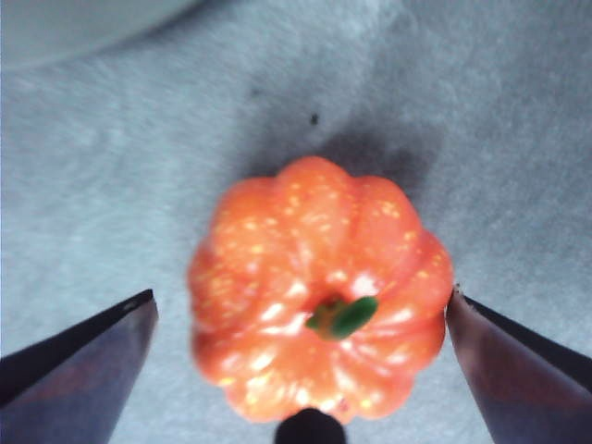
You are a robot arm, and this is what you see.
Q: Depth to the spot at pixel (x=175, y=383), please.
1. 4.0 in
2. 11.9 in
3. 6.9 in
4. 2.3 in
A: 3.
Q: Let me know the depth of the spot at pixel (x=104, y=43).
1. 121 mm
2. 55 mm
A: 1.
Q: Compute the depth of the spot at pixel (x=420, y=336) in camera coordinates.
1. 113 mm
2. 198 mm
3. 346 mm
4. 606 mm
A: 1.
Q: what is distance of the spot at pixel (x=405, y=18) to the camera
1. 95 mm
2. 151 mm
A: 2.
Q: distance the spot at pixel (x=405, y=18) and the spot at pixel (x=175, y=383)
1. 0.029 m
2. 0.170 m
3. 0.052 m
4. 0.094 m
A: 2.
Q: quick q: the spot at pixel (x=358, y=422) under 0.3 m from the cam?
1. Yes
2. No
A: 1.
